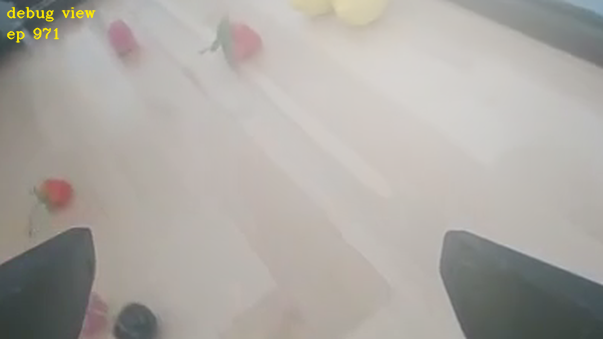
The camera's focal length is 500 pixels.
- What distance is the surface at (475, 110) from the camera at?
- approximately 33.4 centimetres
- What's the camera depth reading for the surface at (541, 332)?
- approximately 8.4 centimetres
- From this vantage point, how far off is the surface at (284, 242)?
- approximately 30.5 centimetres
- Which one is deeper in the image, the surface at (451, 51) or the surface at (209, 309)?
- the surface at (451, 51)
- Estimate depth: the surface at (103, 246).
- approximately 33.9 centimetres
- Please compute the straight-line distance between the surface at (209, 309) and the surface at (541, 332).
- approximately 23.2 centimetres
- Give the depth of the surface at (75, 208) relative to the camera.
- approximately 37.1 centimetres
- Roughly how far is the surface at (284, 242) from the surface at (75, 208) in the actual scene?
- approximately 18.1 centimetres
